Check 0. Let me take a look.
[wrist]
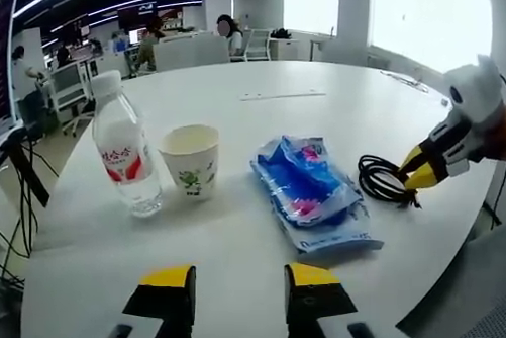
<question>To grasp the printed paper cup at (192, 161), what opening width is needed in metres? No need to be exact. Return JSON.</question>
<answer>{"value_m": 0.06}</answer>
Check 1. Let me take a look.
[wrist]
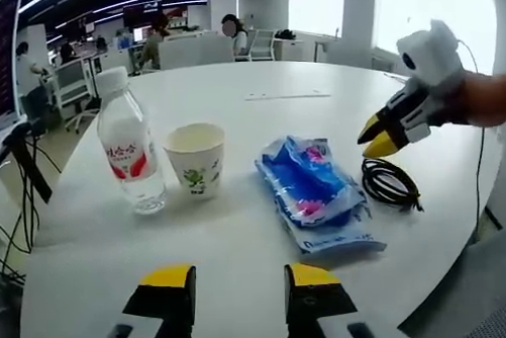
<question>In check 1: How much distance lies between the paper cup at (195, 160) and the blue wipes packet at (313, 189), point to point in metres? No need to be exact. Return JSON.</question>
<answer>{"value_m": 0.14}</answer>
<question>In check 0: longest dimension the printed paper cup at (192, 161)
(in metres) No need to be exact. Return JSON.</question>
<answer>{"value_m": 0.09}</answer>
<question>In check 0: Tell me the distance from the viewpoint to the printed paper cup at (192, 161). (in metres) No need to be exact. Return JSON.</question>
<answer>{"value_m": 0.23}</answer>
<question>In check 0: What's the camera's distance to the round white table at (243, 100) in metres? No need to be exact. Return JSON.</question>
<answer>{"value_m": 0.56}</answer>
